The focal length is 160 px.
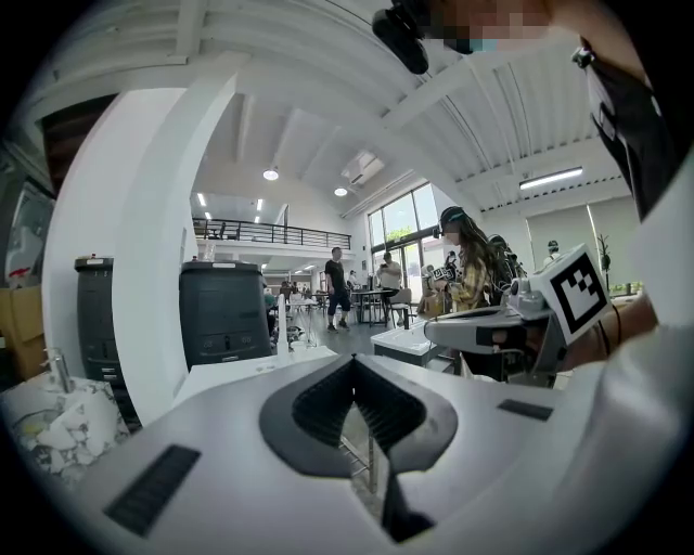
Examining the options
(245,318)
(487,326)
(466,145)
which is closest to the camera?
(487,326)

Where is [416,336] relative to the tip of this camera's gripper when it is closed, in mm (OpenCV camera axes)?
(525, 425, 1092)

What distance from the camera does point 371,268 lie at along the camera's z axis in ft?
22.073

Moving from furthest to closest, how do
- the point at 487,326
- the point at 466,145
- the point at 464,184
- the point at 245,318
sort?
1. the point at 464,184
2. the point at 466,145
3. the point at 245,318
4. the point at 487,326

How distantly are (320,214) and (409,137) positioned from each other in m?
5.581

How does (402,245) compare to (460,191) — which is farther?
(402,245)

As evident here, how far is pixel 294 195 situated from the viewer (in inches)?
232.77

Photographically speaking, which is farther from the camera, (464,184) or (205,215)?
(205,215)

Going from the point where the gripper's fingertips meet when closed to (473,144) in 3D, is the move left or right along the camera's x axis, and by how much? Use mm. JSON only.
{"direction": "right", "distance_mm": 1643}

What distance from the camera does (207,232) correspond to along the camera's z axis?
4.527m

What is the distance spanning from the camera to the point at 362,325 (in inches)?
143.10

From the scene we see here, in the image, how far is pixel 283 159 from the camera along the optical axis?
4.735 meters

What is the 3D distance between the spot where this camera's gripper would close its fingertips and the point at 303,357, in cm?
73.8

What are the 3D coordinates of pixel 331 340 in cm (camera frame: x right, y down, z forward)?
(-32.0, 113.0, 273.8)

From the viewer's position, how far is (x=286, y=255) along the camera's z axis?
5.956 m

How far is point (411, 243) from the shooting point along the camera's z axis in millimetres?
5606

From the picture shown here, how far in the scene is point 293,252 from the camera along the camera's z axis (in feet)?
19.935

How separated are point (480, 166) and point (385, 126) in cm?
180.8

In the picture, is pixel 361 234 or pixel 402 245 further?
pixel 361 234

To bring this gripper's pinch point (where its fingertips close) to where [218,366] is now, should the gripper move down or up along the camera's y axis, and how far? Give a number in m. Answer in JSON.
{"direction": "down", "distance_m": 0.365}

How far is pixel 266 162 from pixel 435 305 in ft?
23.515

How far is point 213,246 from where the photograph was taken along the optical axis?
825mm

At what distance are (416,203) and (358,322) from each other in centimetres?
451.8

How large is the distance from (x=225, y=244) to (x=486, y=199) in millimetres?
7674

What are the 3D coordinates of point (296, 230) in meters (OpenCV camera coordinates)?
(-2.099, -1.828, 6.186)

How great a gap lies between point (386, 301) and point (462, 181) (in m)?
2.760

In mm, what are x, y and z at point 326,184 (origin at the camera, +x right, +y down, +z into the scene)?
(-943, -3818, 6263)
